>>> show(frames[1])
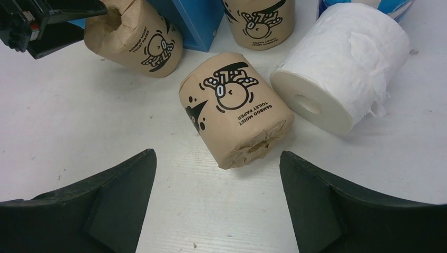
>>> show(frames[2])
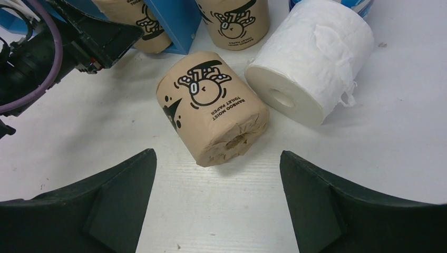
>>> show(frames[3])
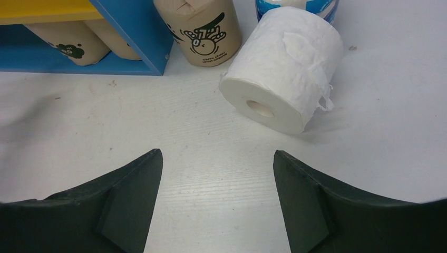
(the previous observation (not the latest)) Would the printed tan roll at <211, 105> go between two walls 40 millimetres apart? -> No.
